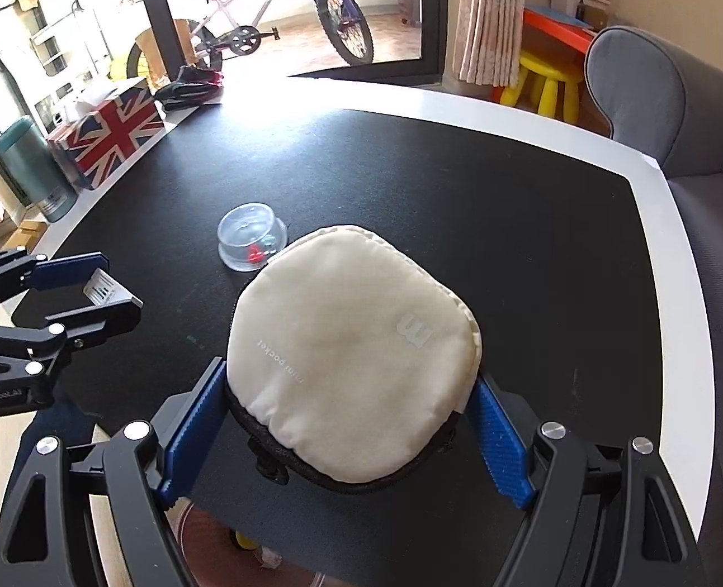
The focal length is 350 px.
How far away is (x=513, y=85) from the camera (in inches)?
41.66

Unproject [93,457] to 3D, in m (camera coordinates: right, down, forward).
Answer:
(-0.069, 0.045, 0.062)

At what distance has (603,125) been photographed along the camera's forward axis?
41.94 inches

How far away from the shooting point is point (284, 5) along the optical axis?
1.14m

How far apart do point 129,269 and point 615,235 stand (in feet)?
1.57

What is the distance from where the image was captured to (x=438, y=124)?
1.218 ft

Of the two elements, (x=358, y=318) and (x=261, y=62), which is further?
(x=261, y=62)

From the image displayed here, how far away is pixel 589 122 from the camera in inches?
43.58

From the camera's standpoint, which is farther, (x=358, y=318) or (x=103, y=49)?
(x=103, y=49)

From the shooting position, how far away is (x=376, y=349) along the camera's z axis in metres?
0.10

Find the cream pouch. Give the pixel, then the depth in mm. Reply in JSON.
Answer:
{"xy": [351, 353], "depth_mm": 104}

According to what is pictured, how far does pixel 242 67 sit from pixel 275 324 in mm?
1676

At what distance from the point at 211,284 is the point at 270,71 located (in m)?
1.54

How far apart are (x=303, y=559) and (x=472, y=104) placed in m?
0.52

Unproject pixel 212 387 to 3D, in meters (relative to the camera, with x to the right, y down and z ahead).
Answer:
(-0.046, 0.030, 0.098)

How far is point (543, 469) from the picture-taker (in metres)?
0.07

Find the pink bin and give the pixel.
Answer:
(253, 576)

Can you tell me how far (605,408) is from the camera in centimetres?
18.7

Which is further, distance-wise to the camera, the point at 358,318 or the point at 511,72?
the point at 511,72
